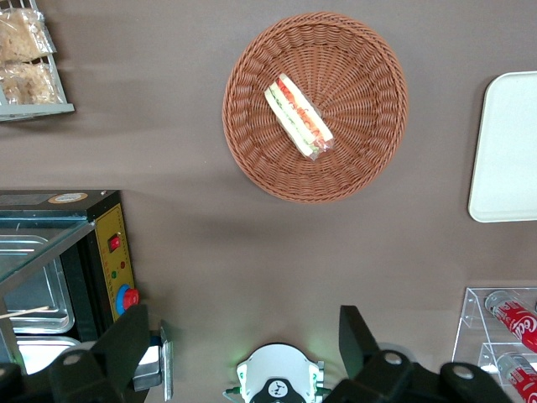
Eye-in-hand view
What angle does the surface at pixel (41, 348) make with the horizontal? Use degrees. 3 deg.
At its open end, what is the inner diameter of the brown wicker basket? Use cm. 27.3 centimetres.
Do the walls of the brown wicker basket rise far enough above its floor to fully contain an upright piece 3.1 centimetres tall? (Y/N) Y.
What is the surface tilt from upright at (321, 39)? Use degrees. 31 deg.
